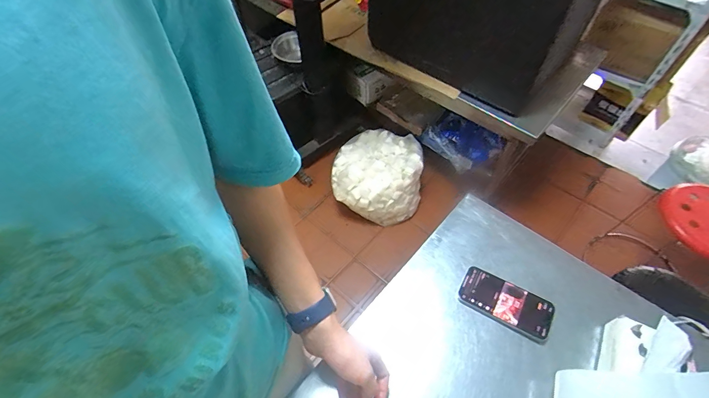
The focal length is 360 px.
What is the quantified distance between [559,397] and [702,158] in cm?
182.1

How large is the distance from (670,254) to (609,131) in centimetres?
77.0

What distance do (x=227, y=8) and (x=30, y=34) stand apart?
0.421 ft

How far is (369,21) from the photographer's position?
1.47m

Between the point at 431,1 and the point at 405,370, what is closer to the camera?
the point at 405,370

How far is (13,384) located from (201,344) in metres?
0.10

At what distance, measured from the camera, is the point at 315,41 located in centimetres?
134.4

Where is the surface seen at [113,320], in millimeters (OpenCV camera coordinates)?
(-143, 72, 213)

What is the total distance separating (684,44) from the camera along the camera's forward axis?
136.3cm

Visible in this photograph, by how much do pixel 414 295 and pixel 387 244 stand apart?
3.239ft

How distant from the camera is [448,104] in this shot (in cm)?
136.5

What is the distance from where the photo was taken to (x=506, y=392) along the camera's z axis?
0.53 m

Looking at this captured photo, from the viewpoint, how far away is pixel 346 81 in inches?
72.15

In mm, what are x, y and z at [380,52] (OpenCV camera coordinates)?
(106, -596, 1460)

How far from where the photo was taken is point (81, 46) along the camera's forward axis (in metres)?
0.16

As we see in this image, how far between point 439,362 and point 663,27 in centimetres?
166.9

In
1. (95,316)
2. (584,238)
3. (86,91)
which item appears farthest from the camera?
(584,238)

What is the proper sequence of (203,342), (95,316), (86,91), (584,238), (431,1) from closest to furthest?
1. (86,91)
2. (95,316)
3. (203,342)
4. (431,1)
5. (584,238)

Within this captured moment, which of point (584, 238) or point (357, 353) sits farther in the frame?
point (584, 238)

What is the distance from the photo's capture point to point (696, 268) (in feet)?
4.46

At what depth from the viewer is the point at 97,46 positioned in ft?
0.54

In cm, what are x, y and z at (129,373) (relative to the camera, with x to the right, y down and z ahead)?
(-14.7, 11.4, 23.4)

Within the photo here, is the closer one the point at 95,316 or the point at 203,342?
the point at 95,316
